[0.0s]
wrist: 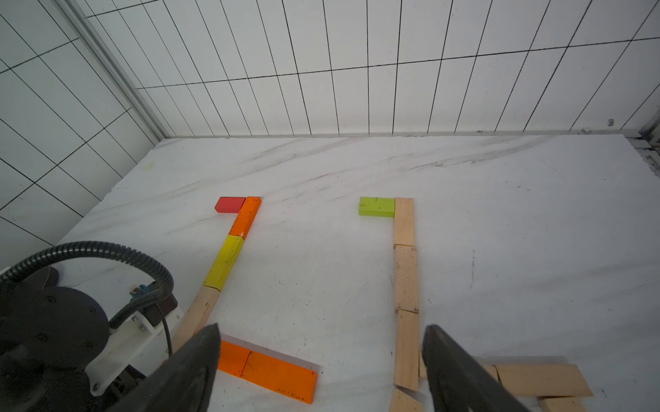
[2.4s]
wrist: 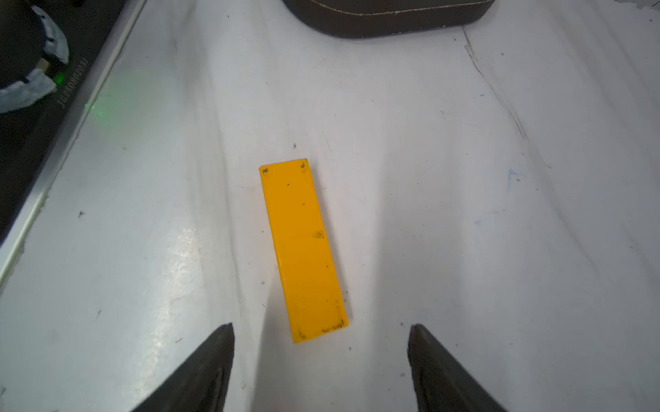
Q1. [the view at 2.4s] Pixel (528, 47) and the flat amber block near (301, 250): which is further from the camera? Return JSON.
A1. {"estimate": "pixel (528, 47)"}

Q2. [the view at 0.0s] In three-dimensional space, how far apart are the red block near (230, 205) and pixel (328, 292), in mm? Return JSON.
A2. {"estimate_mm": 258}

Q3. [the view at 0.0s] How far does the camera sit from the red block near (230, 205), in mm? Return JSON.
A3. {"estimate_mm": 463}

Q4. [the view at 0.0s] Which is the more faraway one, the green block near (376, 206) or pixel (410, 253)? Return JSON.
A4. {"estimate": "green block near (376, 206)"}

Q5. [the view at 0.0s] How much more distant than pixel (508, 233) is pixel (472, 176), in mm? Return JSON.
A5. {"estimate_mm": 77}

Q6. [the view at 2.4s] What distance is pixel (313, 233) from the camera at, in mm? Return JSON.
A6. {"estimate_mm": 125}

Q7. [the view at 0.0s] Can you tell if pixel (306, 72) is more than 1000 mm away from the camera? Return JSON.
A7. {"estimate": false}

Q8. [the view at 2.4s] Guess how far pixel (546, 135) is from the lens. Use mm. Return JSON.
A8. {"estimate_mm": 191}

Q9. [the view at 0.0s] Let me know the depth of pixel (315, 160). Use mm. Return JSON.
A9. {"estimate_mm": 526}

